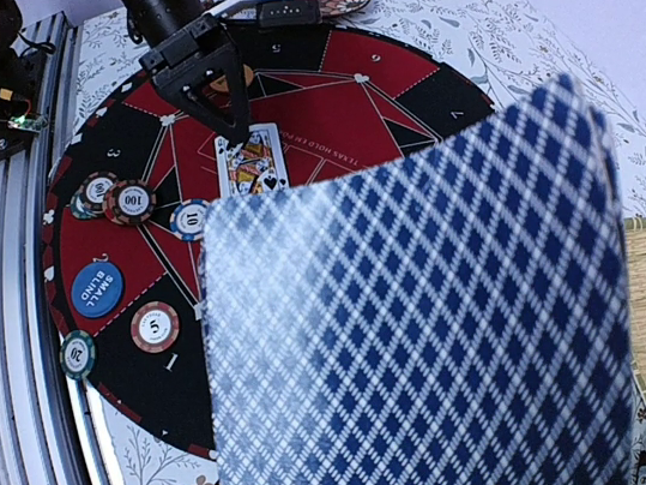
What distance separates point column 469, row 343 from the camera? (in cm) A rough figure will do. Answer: Around 5 centimeters.
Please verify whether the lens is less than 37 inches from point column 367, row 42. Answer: yep
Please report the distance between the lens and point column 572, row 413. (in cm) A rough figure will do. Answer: Close to 4 centimeters.
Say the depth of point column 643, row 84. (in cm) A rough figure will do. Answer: I'd say 42 centimeters.
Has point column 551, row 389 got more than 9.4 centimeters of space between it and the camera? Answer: nope
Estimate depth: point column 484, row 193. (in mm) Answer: Roughly 47 millimeters.
